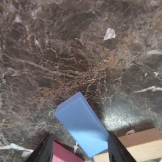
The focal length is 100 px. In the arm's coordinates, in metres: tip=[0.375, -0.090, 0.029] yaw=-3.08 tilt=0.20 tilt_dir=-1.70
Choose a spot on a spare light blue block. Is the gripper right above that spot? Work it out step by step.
Spare light blue block: pixel (80, 124)
Going straight down, the gripper lands at: (80, 138)
Error right in the picture: about -0.001 m
Error up in the picture: about 0.016 m
Picture right, in the arm's axes = (cos(yaw), sin(yaw)) = (cos(-3.08), sin(-3.08)) = (-0.998, -0.062)
Picture up, in the arm's axes = (-sin(yaw), cos(yaw)) = (0.062, -0.998)
Move = error right * picture right + error up * picture up = -0.001 * (-0.998, -0.062) + 0.016 * (0.062, -0.998) = (0.002, -0.016) m
New position = tip + move = (0.375, -0.090) + (0.002, -0.016) = (0.377, -0.106) m
Length of the move = sqrt(0.002^2 + (-0.016)^2) = 0.016 m
Lined up (within 0.02 m)? 0.016 < 0.02, so yes
